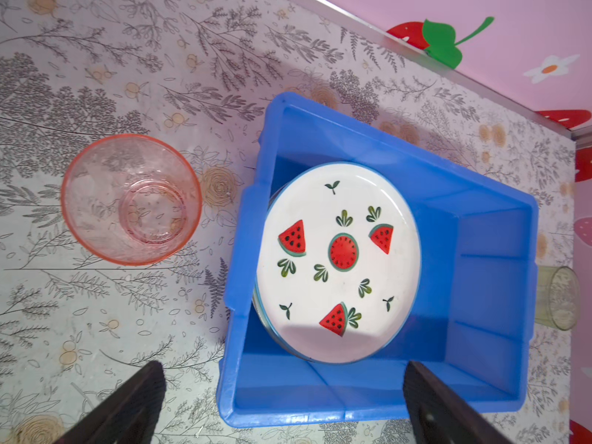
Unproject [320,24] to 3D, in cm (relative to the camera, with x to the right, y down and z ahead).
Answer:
(3.1, -24.2, 34.0)

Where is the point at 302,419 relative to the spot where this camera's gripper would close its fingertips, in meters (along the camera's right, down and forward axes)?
(0.009, 0.092, 0.100)

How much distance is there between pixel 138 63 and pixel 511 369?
0.535m

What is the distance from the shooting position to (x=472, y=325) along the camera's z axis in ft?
1.175

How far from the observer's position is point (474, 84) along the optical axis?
0.474 metres

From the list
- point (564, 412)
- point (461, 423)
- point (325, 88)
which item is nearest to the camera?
point (461, 423)

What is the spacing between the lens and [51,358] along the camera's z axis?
0.684 ft

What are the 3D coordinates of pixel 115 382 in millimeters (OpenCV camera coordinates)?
(-174, 144, 225)

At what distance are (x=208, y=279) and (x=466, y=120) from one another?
1.555 feet

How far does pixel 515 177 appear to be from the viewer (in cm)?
48.5

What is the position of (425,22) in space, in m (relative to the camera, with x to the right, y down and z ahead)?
(0.188, -0.273, 0.386)

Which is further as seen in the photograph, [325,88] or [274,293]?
[325,88]

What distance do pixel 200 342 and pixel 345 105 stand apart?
0.329 meters

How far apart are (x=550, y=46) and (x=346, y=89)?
33.6 cm

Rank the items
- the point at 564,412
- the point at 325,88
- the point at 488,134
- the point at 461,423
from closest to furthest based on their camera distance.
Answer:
1. the point at 461,423
2. the point at 325,88
3. the point at 488,134
4. the point at 564,412

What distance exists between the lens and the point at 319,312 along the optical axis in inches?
10.78

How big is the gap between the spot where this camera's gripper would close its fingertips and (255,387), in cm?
14.5

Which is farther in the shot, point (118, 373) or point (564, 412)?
point (564, 412)

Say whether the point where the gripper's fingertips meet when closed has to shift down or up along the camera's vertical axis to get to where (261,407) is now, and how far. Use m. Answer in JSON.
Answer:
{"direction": "down", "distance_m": 0.079}

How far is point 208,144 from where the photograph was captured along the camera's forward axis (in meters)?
0.274

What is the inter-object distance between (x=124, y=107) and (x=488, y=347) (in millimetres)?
511

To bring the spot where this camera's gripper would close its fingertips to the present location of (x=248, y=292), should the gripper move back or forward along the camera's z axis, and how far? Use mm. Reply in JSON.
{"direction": "forward", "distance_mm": 91}

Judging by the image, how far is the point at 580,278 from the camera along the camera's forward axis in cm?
58.1

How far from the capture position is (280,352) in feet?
0.920

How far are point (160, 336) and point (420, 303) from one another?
34.6 centimetres

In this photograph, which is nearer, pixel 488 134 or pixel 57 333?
pixel 57 333

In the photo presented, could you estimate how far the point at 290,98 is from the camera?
20.5 centimetres
